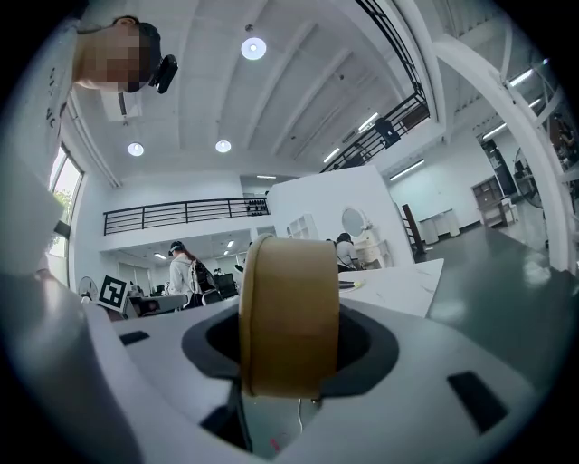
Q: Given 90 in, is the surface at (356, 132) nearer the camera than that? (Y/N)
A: N
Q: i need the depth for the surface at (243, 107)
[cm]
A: Approximately 373.4 cm.
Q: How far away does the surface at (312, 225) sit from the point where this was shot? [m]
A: Around 3.370 m.
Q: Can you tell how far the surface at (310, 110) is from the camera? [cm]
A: It's roughly 437.2 cm from the lens.
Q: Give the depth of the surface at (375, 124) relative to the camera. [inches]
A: 115.7 in or so.
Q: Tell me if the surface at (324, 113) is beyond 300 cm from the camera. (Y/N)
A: Y
